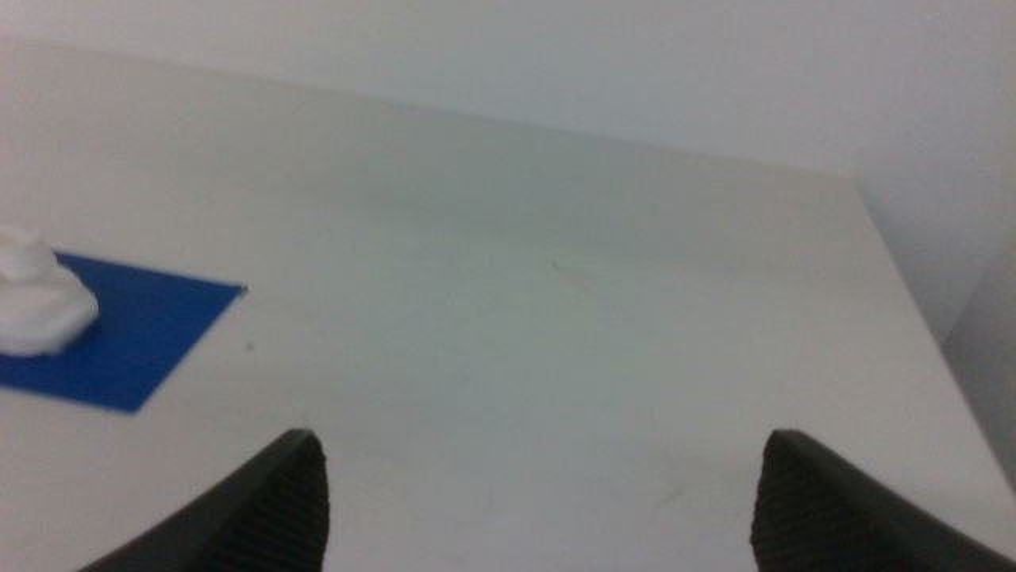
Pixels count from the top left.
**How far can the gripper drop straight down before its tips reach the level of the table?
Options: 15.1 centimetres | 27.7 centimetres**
15.1 centimetres

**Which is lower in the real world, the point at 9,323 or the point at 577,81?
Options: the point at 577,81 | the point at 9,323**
the point at 9,323

